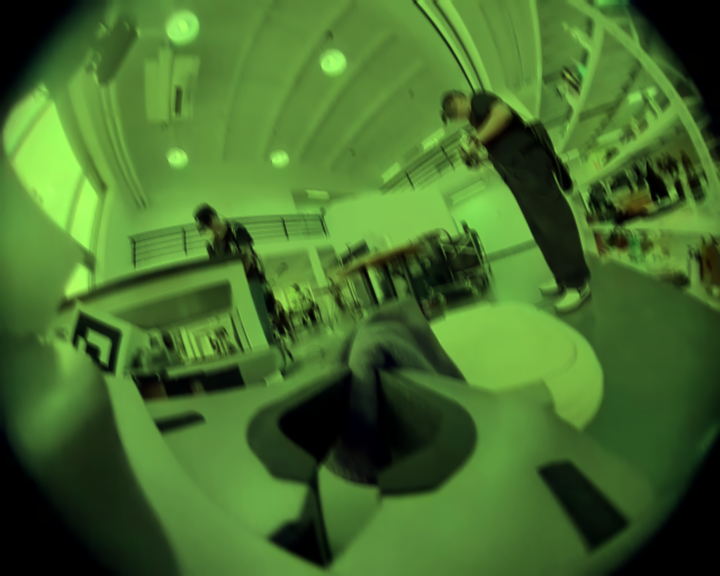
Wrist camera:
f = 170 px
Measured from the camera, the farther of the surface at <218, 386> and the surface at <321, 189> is the surface at <321, 189>.
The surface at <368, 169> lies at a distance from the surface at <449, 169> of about 423 cm.
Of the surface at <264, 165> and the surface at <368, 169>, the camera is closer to the surface at <264, 165>.
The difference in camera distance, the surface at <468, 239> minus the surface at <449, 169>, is -167 cm.
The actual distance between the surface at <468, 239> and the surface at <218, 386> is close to 282 cm.
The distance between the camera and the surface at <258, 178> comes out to 484 cm.
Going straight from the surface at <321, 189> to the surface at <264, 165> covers 235 cm.
